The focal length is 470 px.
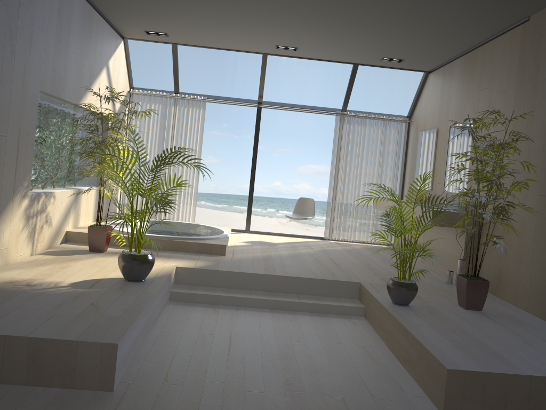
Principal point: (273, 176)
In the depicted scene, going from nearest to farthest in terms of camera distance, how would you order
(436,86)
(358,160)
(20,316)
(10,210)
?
1. (20,316)
2. (10,210)
3. (436,86)
4. (358,160)

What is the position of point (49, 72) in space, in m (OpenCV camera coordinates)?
(-2.14, -1.00, 4.52)

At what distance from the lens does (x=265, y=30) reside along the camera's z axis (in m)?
5.86

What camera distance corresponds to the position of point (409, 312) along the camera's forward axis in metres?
3.79

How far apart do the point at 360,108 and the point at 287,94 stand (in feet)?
9.13

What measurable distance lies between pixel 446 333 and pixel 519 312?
1256mm

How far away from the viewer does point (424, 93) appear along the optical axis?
7232 millimetres

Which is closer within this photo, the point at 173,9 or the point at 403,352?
the point at 403,352

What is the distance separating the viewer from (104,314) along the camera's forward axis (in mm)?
3020

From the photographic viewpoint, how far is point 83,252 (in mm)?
4883

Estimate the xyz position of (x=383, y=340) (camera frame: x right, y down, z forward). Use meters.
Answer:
(0.90, 1.32, 3.82)

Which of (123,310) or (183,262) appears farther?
(183,262)

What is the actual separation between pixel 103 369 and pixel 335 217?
5.45 meters

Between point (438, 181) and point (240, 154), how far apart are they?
12026mm

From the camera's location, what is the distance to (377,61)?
682cm

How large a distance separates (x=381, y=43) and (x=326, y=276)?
301 cm

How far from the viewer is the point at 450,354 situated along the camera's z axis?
290 centimetres

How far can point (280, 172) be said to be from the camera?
707 inches

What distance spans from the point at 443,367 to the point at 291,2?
3654 millimetres

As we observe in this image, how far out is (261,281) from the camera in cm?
467

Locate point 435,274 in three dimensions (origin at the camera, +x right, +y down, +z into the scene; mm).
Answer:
(1921, 1154, 5566)

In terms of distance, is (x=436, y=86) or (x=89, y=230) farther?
(x=436, y=86)

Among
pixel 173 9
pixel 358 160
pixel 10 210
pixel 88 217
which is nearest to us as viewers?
pixel 10 210
